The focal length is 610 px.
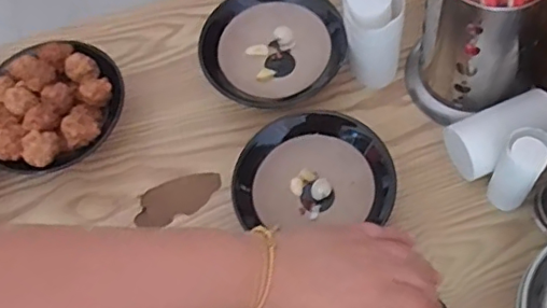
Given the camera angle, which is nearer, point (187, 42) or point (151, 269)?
point (151, 269)

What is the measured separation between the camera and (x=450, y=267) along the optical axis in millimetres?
504

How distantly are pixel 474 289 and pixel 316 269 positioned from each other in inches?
7.40

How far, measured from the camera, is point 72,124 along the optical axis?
55.6 cm

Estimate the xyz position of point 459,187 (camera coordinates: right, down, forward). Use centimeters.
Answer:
(16.8, 3.1, 52.9)

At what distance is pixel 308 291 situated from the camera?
1.233 feet

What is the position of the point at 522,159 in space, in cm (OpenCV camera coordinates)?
(19.1, 0.4, 44.4)

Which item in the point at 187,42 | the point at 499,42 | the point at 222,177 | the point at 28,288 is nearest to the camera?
the point at 28,288

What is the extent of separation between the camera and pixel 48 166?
558 mm

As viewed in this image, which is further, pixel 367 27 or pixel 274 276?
pixel 367 27

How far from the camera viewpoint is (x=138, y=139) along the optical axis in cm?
60.5

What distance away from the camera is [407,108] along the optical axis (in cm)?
57.5

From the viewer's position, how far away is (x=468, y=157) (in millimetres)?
504

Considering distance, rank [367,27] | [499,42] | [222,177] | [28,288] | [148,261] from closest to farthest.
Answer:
[28,288]
[148,261]
[499,42]
[367,27]
[222,177]

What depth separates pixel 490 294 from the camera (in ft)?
1.60

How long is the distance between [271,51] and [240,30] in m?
0.04

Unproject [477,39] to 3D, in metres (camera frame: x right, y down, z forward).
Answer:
(0.163, -0.091, 0.469)

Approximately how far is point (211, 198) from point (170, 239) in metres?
0.22

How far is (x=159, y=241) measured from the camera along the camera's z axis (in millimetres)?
344

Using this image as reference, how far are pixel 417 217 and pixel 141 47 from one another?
335mm

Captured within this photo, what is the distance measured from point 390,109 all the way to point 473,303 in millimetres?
199

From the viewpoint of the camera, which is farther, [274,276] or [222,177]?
[222,177]

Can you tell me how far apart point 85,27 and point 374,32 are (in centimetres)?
31.5
